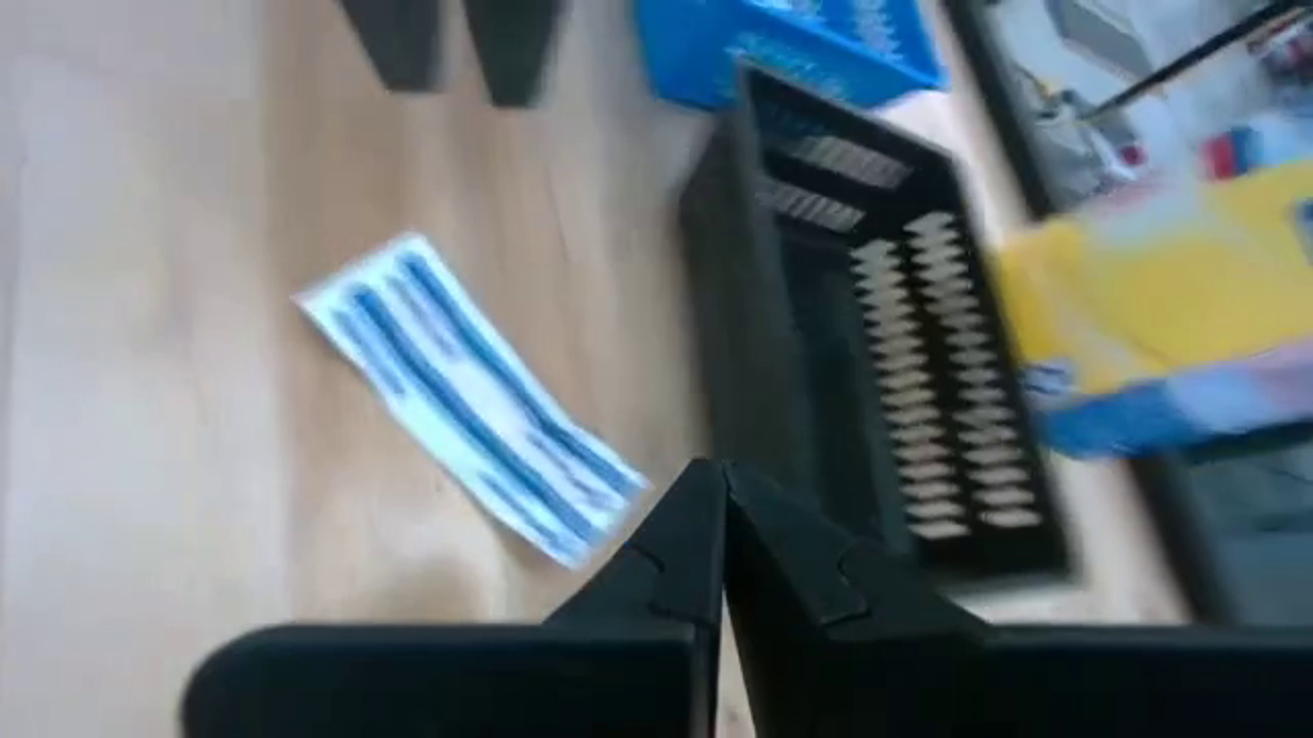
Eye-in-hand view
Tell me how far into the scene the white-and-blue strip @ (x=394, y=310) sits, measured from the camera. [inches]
6.5 inches
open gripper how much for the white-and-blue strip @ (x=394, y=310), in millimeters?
33 millimeters
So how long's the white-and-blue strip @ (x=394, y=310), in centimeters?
9.2 centimeters
